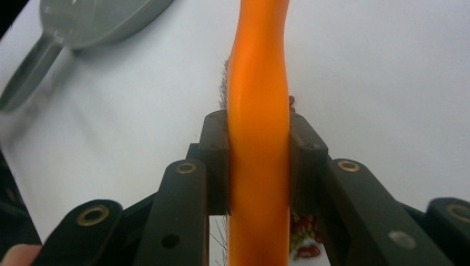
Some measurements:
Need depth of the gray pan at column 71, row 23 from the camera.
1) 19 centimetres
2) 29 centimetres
2

